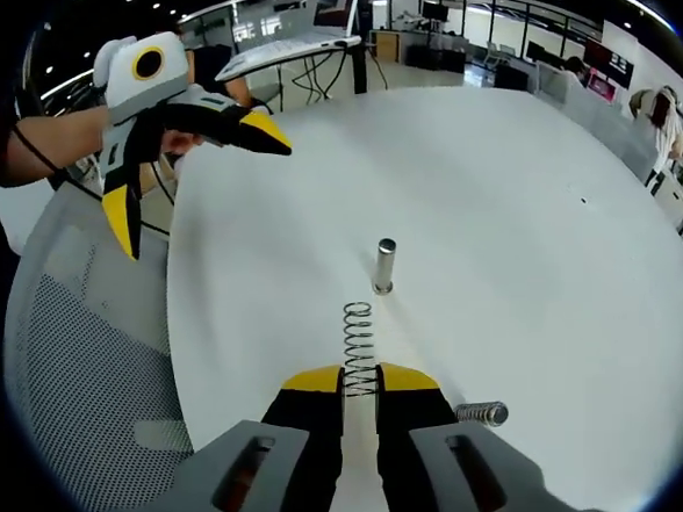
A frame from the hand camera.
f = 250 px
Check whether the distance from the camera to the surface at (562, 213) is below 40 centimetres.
yes
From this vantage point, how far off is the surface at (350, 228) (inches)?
9.6 inches
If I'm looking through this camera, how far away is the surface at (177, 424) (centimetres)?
15.3 centimetres
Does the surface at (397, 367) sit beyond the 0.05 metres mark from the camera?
yes
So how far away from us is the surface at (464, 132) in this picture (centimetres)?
35.7 centimetres
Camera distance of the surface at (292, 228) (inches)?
9.9 inches
